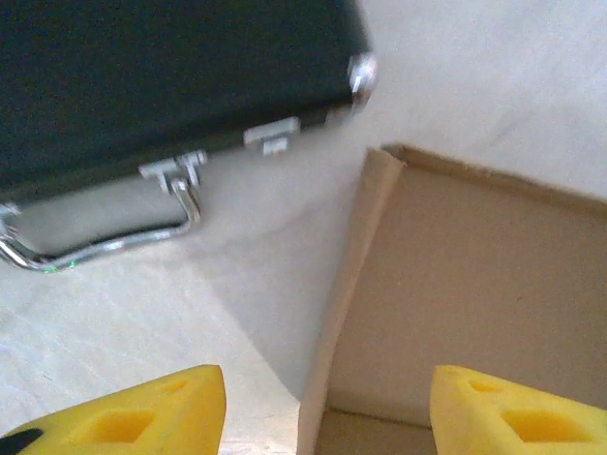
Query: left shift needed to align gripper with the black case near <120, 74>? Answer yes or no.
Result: yes
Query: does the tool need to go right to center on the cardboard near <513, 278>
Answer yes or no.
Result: yes
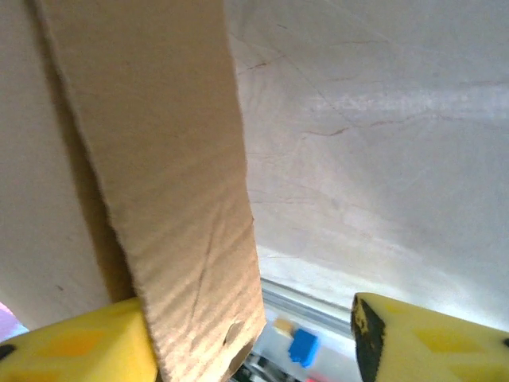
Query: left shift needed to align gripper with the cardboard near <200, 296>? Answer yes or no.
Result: yes
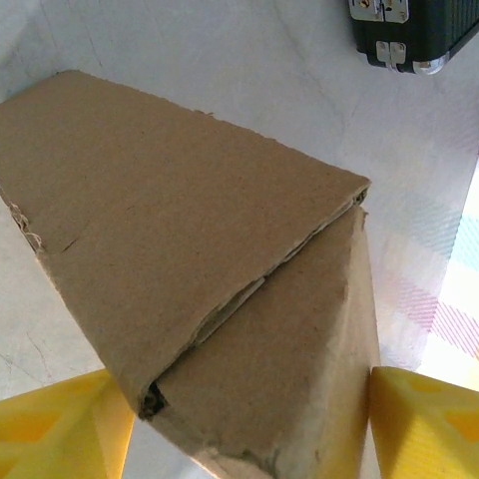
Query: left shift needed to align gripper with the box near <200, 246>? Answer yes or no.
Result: yes
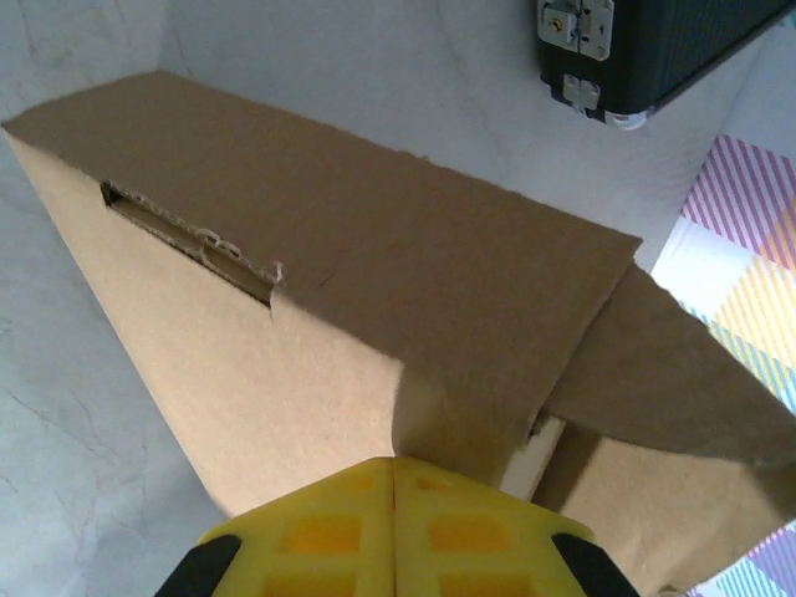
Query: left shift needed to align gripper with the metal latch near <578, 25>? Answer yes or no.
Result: no
